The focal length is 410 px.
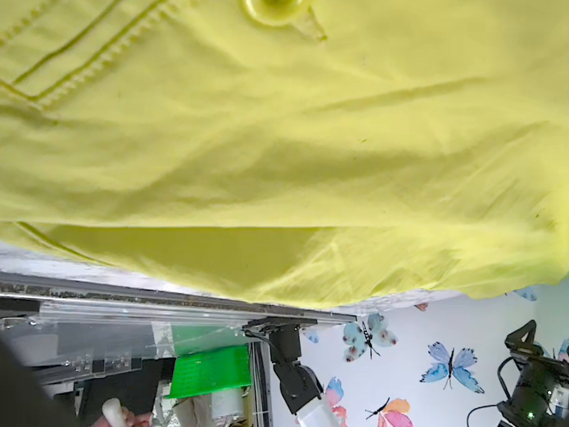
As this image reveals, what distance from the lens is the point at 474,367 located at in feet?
2.805

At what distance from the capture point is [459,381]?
2.851 feet

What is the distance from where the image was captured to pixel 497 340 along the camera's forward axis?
830 millimetres

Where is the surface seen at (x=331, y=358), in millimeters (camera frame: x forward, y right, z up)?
(1022, 120, -323)

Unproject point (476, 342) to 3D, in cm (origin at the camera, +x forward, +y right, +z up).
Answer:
(85.6, 40.6, -24.9)

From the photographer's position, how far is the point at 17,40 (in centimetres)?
9.1

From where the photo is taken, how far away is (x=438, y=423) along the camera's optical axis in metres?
0.885

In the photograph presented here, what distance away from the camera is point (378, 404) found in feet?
3.130

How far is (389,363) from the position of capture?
3.122 ft

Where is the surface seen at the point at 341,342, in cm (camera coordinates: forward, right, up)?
(101.4, 14.3, -28.5)

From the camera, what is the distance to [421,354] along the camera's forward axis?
918mm

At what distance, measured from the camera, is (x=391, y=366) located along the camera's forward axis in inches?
37.31
